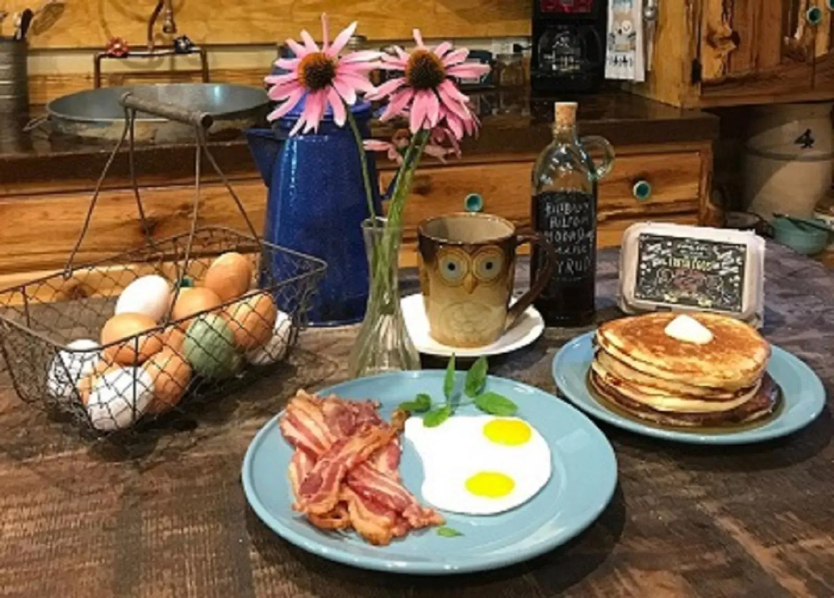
Q1. Guess how far the blue ceramic plate at (480, 533) is from the lens. (Unit: meters)
A1. Depth: 1.24 m.

Q2. Which sits in front relative to the camera, the glass syrup bottle or the pile of bacon?
A2. The pile of bacon is nearer the lens.

Q3. Roughly how far is the golden pancake at (695, 420) from the blue enamel pitcher at (320, 205) in the actual scene (meters)?
A3. Looks like 0.46 m.

Q4. The point at (99, 244) and the golden pancake at (695, 420): which one is nearer to the camera?
A4. The golden pancake at (695, 420).

Q5. Which of the point at (554, 486) and the blue enamel pitcher is at the front, depth-wise?
A5. The point at (554, 486), I think.

